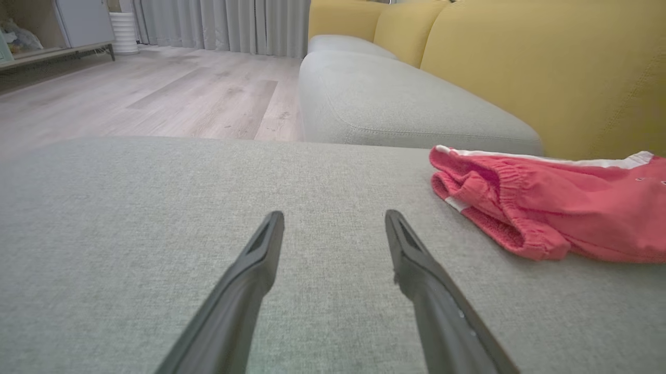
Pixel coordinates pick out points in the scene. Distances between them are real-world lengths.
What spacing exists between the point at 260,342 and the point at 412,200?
0.539 feet

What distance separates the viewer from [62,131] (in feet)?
3.342

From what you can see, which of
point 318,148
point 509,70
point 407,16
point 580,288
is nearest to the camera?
point 580,288

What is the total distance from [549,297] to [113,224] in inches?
11.67

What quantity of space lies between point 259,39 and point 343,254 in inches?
139.33

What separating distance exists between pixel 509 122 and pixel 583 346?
2.071 ft

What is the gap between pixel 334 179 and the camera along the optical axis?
248 mm

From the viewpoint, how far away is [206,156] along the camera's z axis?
27.6 centimetres

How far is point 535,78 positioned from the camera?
69.2 cm

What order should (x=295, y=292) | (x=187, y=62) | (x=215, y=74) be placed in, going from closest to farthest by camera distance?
(x=295, y=292) < (x=215, y=74) < (x=187, y=62)

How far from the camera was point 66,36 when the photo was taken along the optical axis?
160.0cm

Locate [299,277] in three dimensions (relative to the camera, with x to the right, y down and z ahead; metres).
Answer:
(-0.020, 0.047, 0.153)

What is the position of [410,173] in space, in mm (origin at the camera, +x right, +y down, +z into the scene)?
(83, -27, 273)

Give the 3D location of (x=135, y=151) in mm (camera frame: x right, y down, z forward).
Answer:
(-217, -51, 274)

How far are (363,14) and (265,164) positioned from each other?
257.3 cm

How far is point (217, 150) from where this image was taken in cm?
29.3

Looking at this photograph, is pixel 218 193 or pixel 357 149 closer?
pixel 218 193

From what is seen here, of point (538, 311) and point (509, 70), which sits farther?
point (509, 70)

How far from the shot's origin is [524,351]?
13.0 cm

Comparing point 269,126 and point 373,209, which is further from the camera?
point 269,126

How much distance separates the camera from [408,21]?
1.570 m

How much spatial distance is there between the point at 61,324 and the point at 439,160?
0.287 metres

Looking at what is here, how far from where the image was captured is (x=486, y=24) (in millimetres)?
907
